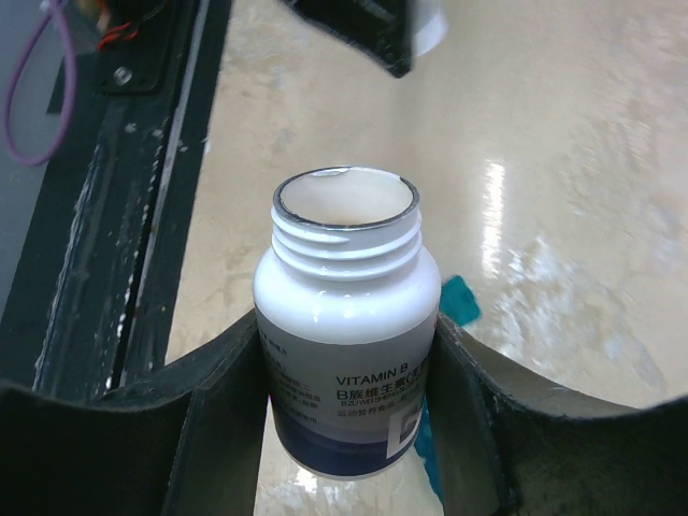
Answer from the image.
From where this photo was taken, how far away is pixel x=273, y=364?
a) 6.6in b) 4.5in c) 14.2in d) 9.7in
b) 4.5in
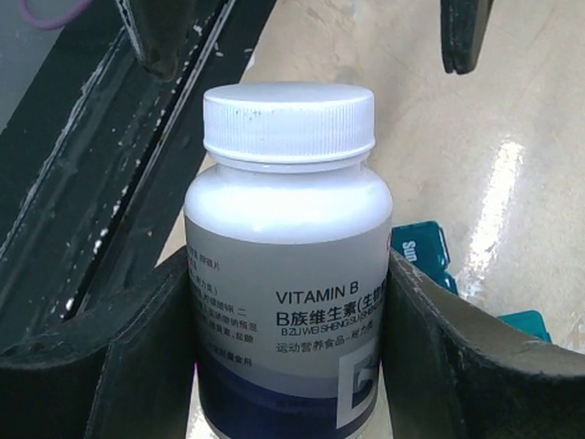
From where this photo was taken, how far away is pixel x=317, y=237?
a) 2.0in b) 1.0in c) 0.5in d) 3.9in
d) 3.9in
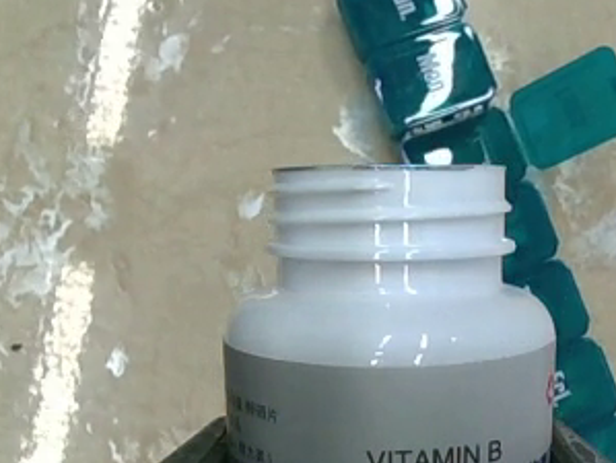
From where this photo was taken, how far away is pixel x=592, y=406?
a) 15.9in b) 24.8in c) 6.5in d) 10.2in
d) 10.2in
